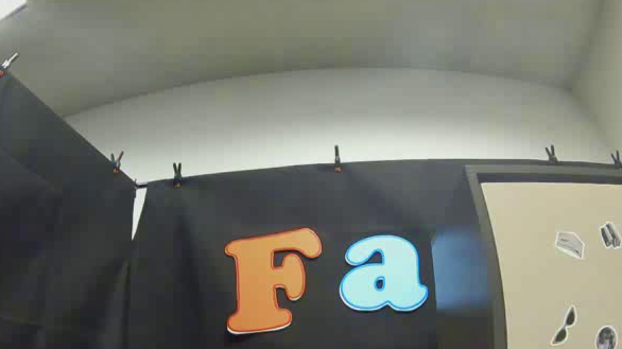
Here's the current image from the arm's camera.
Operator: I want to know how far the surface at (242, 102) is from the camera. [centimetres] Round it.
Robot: 219
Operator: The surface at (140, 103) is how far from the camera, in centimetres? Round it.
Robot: 233
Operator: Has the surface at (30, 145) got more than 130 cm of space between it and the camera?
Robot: no
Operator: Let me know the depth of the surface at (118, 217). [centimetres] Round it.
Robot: 93
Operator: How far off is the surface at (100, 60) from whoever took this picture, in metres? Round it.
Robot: 1.94
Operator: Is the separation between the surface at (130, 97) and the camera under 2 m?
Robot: no
